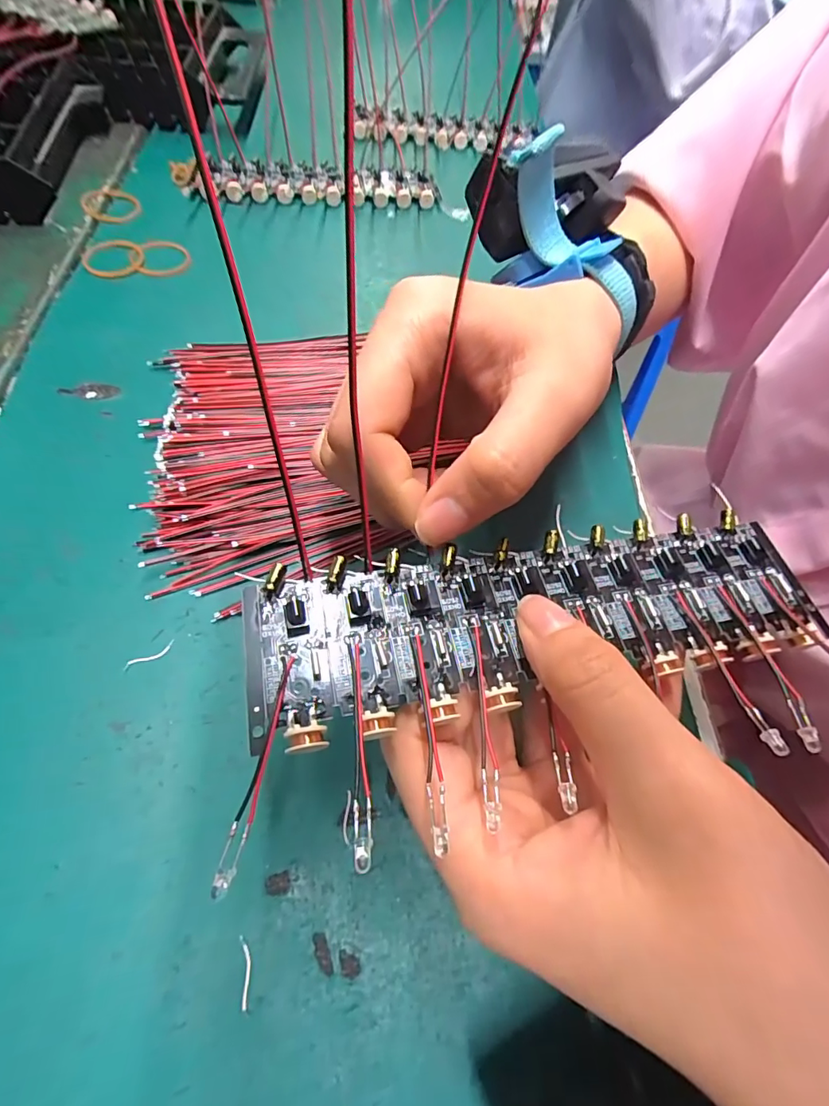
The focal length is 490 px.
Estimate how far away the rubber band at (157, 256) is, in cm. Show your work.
Opposite edges: (140, 259), (191, 260)
Actual size ≈ 3.0 cm
Apparent size = √((191 - 140)² + (260 - 259)²) = 51 px
Distance = focal length · actual size / apparent size = 490 · 3.0 / 51 = 28.8 cm
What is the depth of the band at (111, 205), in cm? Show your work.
Opposite edges: (80, 201), (141, 209)
Actual size ≈ 3.8 cm
Apparent size = √((141 - 80)² + (209 - 201)²) = 62 px
Distance = focal length · actual size / apparent size = 490 · 3.8 / 62 = 30.0 cm
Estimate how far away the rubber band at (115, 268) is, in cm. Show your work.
Opposite edges: (81, 260), (144, 260)
Actual size ≈ 3.6 cm
Apparent size = 144 - 81 = 63 px
Distance = focal length · actual size / apparent size = 490 · 3.6 / 63 = 28.0 cm
